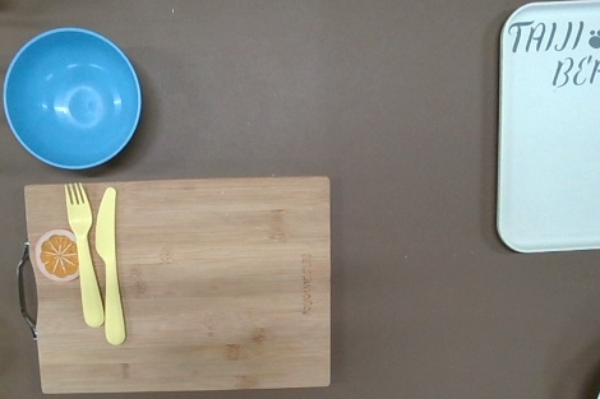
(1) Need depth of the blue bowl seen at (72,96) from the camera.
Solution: Maybe 52.0 cm.
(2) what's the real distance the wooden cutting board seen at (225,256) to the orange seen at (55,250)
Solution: About 18.5 cm apart.
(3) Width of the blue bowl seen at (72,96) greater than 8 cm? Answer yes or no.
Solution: yes
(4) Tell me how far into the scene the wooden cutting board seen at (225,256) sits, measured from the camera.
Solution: Its depth is about 54.3 cm.
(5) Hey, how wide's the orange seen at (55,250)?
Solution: I'd say 4.6 cm.
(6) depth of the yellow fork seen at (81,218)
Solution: That's 53.2 cm.
